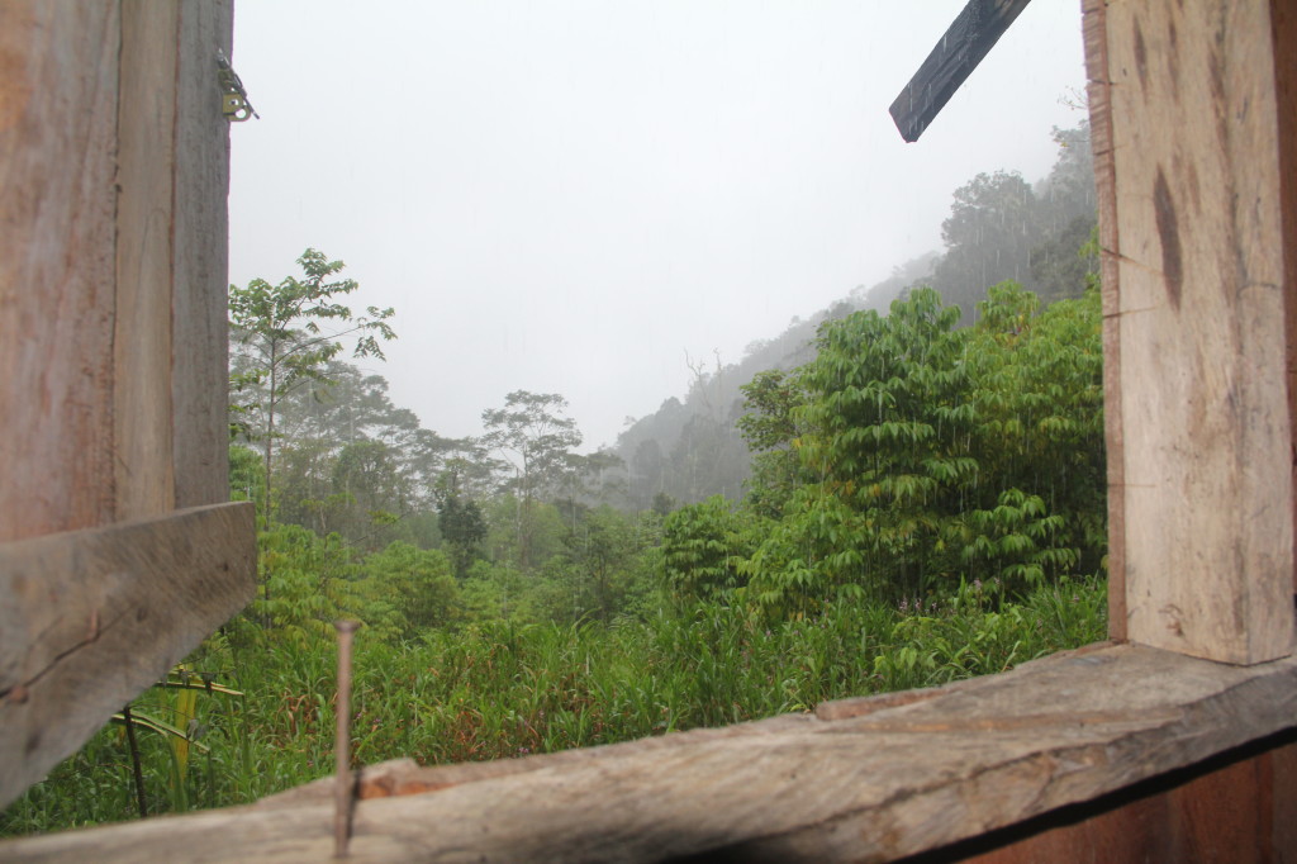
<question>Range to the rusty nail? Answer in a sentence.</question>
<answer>In this image, the depth of the rusty nail is roughly 246 millimetres.</answer>
